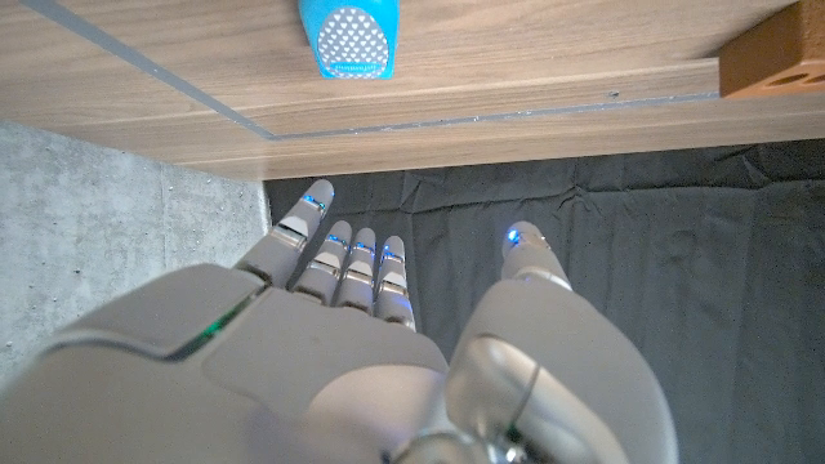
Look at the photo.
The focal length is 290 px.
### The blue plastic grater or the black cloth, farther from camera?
the black cloth

